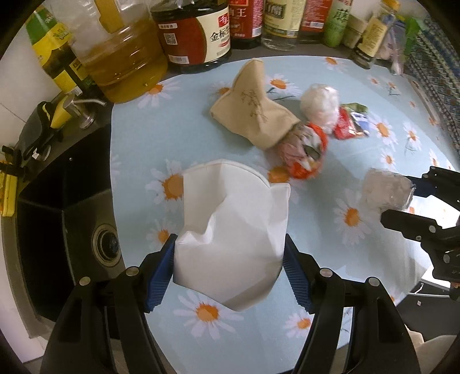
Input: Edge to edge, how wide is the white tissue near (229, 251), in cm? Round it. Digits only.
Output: 6
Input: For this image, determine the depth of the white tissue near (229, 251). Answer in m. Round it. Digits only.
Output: 0.10
